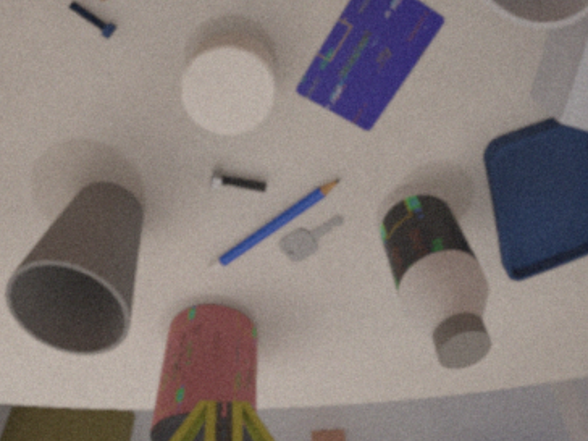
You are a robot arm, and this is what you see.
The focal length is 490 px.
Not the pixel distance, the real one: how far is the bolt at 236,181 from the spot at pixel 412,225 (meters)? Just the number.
0.112
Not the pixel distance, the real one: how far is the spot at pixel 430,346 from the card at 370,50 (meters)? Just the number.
0.267
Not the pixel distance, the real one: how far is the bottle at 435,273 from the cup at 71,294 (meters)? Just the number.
0.222
